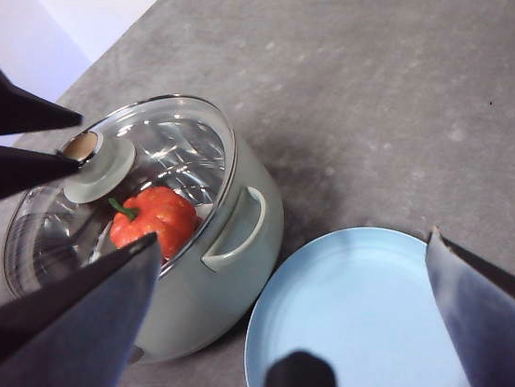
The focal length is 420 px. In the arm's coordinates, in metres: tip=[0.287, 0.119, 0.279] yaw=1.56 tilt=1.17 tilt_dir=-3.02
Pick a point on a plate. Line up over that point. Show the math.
Plate: pixel (361, 313)
Spot straight below the gripper: below the picture
Offset right in the picture ≈ -0.013 m
Offset up in the picture ≈ 0.094 m
Picture right, in the arm's axes = (cos(yaw), sin(yaw)) = (cos(1.56), sin(1.56)) = (0.011, 1.000)
Picture up, in the arm's axes = (-sin(yaw), cos(yaw)) = (-1.000, 0.011)
Move = offset right × picture right + offset up × picture up = -0.013 × (0.011, 1.000) + 0.094 × (-1.000, 0.011) = (-0.094, -0.012) m
Target = tip + move = (0.287, 0.119) + (-0.094, -0.012) = (0.193, 0.107) m
Distance to move = √((-0.094)² + (-0.012)²) = 0.095 m
Lined up already (within 0.02 m)? 0.095 ≥ 0.02, so no
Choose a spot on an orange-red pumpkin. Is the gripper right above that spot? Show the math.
Orange-red pumpkin: pixel (155, 217)
Spot straight below the gripper: below the picture
Offset right in the picture ≈ -0.187 m
Offset up in the picture ≈ 0.166 m
Picture right, in the arm's axes = (cos(yaw), sin(yaw)) = (cos(1.56), sin(1.56)) = (0.011, 1.000)
Picture up, in the arm's axes = (-sin(yaw), cos(yaw)) = (-1.000, 0.011)
Move = offset right × picture right + offset up × picture up = -0.187 × (0.011, 1.000) + 0.166 × (-1.000, 0.011) = (-0.168, -0.185) m
Target = tip + move = (0.287, 0.119) + (-0.168, -0.185) = (0.119, -0.066) m
Distance to move = √((-0.168)² + (-0.185)²) = 0.250 m
Lined up (within 0.02 m)? 0.250 ≥ 0.02, so no
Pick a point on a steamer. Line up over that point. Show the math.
Steamer: pixel (226, 266)
Spot straight below the gripper: below the picture
Offset right in the picture ≈ -0.103 m
Offset up in the picture ≈ 0.099 m
Picture right, in the arm's axes = (cos(yaw), sin(yaw)) = (cos(1.56), sin(1.56)) = (0.011, 1.000)
Picture up, in the arm's axes = (-sin(yaw), cos(yaw)) = (-1.000, 0.011)
Move = offset right × picture right + offset up × picture up = -0.103 × (0.011, 1.000) + 0.099 × (-1.000, 0.011) = (-0.100, -0.102) m
Target = tip + move = (0.287, 0.119) + (-0.100, -0.102) = (0.187, 0.017) m
Distance to move = √((-0.100)² + (-0.102)²) = 0.143 m
Lined up already (within 0.02 m)? 0.143 ≥ 0.02, so no
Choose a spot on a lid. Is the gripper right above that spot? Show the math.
Lid: pixel (167, 149)
Spot straight below the gripper: below the picture
Offset right in the picture ≈ -0.208 m
Offset up in the picture ≈ 0.279 m
Picture right, in the arm's axes = (cos(yaw), sin(yaw)) = (cos(1.56), sin(1.56)) = (0.011, 1.000)
Picture up, in the arm's axes = (-sin(yaw), cos(yaw)) = (-1.000, 0.011)
Move = offset right × picture right + offset up × picture up = -0.208 × (0.011, 1.000) + 0.279 × (-1.000, 0.011) = (-0.281, -0.205) m
Target = tip + move = (0.287, 0.119) + (-0.281, -0.205) = (0.006, -0.086) m
Distance to move = √((-0.281)² + (-0.205)²) = 0.348 m
Lined up (within 0.02 m)? 0.348 ≥ 0.02, so no
